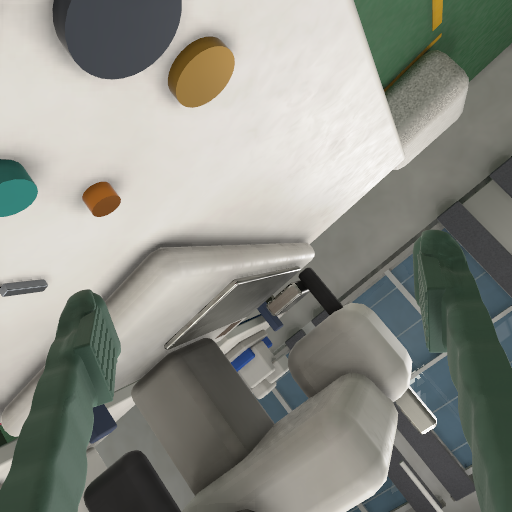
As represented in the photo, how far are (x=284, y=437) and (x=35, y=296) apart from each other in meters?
0.51

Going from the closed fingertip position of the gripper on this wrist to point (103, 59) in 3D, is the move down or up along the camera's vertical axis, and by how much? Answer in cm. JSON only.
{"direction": "up", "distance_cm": 14.2}

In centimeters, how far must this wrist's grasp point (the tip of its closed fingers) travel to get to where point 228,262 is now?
54.5

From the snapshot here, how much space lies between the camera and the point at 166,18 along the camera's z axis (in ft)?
0.90

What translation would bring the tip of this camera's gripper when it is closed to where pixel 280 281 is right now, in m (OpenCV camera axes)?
(0.062, 0.050, 0.907)

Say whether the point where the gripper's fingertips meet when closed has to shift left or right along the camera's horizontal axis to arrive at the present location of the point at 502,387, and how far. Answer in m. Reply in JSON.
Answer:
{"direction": "right", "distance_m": 0.053}

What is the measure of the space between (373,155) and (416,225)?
3.86 m

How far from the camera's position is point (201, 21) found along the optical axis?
1.036 ft

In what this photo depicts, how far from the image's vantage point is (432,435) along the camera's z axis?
14.507 feet

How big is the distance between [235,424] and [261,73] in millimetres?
747

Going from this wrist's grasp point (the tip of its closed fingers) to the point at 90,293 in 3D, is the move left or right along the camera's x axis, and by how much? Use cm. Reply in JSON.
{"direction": "left", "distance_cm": 6.7}

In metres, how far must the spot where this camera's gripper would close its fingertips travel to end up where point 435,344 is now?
0.07

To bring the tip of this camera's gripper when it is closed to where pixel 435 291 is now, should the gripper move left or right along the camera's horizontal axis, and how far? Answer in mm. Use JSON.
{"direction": "right", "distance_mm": 55}

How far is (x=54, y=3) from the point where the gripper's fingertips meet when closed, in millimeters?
203

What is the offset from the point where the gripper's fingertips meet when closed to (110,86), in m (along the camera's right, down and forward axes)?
(-0.109, -0.141, 0.134)

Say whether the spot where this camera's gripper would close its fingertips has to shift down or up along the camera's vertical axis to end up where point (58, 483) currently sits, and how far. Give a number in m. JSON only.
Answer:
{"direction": "down", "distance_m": 0.037}

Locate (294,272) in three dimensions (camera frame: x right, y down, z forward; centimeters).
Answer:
(10.2, 4.4, 111.4)

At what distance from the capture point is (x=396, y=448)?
4.61 m

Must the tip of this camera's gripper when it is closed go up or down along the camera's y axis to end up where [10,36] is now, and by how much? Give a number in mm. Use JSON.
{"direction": "up", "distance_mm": 139}

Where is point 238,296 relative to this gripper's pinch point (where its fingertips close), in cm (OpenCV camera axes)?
(-3.8, 6.9, 70.0)
